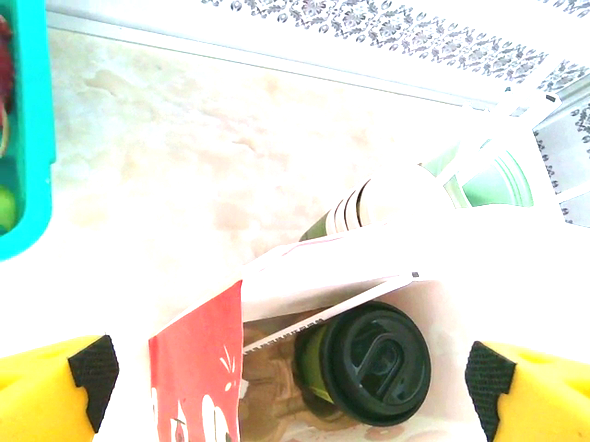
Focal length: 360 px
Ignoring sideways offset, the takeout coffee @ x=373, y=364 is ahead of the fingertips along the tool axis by 118 millimeters.
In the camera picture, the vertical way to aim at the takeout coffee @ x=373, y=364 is down.
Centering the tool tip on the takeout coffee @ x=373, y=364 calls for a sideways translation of 58 millimeters right.
